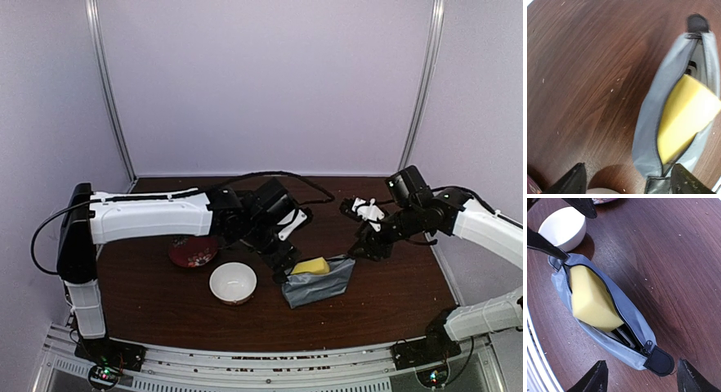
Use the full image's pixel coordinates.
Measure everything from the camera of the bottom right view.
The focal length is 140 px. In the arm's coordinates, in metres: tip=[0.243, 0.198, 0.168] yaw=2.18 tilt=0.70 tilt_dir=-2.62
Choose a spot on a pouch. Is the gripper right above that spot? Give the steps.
Pouch: pixel (630, 315)
Spot straight below the gripper: (638, 355)
Error right in the picture ≈ -0.010 m
Error up in the picture ≈ 0.048 m
Picture right, in the arm's axes = (cos(yaw), sin(yaw)) = (cos(2.18), sin(2.18)) = (-0.572, 0.820)
Picture up, in the arm's axes = (-sin(yaw), cos(yaw)) = (-0.820, -0.572)
Move = error right × picture right + error up × picture up = -0.010 × (-0.572, 0.820) + 0.048 × (-0.820, -0.572) = (-0.034, -0.036) m
Goal = tip + move = (0.243, 0.198) + (-0.034, -0.036) = (0.209, 0.162) m
Distance to move = √((-0.034)² + (-0.036)²) = 0.050 m
Lined up (within 0.02 m)? 0.050 ≥ 0.02, so no
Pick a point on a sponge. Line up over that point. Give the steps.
Sponge: pixel (591, 299)
Spot straight below the gripper: (638, 355)
Error right in the picture ≈ -0.049 m
Error up in the picture ≈ 0.060 m
Picture right, in the arm's axes = (cos(yaw), sin(yaw)) = (cos(2.18), sin(2.18)) = (-0.572, 0.820)
Picture up, in the arm's axes = (-sin(yaw), cos(yaw)) = (-0.820, -0.572)
Move = error right × picture right + error up × picture up = -0.049 × (-0.572, 0.820) + 0.060 × (-0.820, -0.572) = (-0.021, -0.074) m
Goal = tip + move = (0.243, 0.198) + (-0.021, -0.074) = (0.222, 0.124) m
Distance to move = √((-0.021)² + (-0.074)²) = 0.077 m
Lined up already (within 0.02 m)? 0.077 ≥ 0.02, so no
